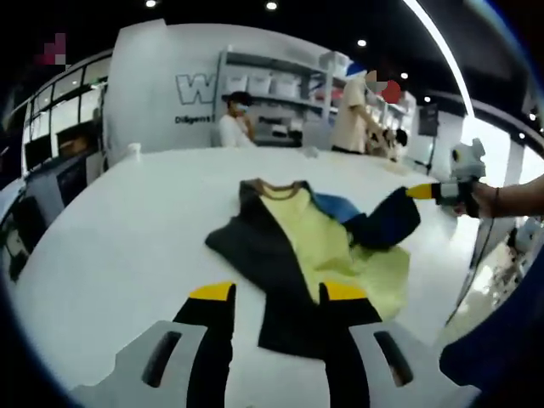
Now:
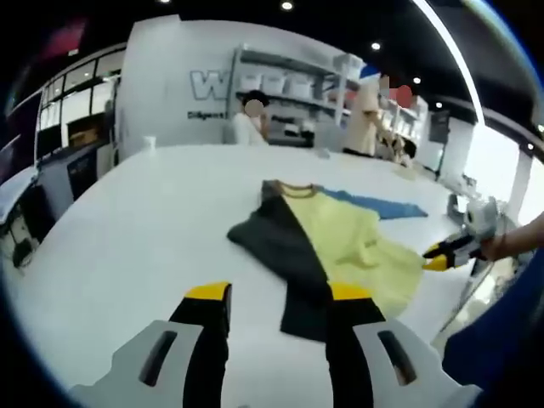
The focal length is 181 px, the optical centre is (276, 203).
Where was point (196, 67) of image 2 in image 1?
[182, 71]
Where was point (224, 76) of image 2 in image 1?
[210, 80]
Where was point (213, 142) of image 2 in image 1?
[200, 146]
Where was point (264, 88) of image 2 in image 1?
[250, 90]
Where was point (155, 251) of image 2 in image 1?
[133, 261]
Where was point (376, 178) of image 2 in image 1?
[366, 175]
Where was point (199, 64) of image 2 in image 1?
[185, 68]
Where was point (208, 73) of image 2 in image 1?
[194, 77]
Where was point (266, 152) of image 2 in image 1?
[251, 154]
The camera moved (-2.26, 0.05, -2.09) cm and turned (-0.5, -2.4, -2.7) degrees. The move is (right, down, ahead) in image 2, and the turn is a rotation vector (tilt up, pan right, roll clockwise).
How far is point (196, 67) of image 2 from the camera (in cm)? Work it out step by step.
Same point in image 1: (182, 71)
Lens distortion: too large to triangulate
Depth by eye ≈ 187.2 cm
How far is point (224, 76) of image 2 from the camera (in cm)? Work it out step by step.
Same point in image 1: (210, 80)
Lens distortion: too large to triangulate
Depth by eye ≈ 212.1 cm
